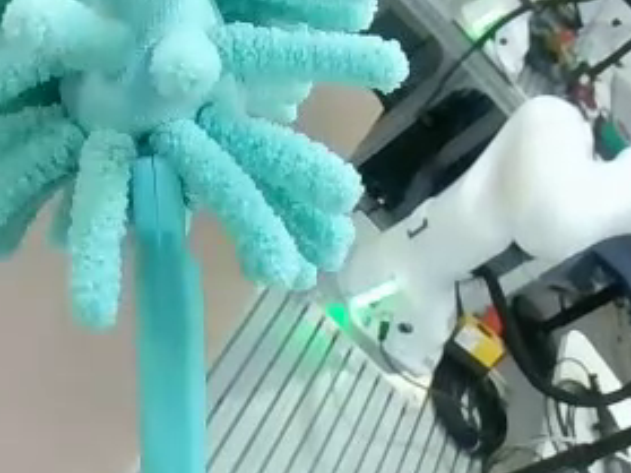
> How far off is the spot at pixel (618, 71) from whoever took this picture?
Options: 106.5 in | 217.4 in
106.5 in
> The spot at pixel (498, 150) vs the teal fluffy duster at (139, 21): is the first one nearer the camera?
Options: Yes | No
No
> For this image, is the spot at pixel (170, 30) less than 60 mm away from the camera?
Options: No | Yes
No
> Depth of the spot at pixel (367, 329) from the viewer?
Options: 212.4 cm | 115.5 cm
115.5 cm
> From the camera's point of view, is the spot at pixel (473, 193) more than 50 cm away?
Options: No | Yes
Yes
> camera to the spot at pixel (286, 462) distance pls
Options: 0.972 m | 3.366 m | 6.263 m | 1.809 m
0.972 m
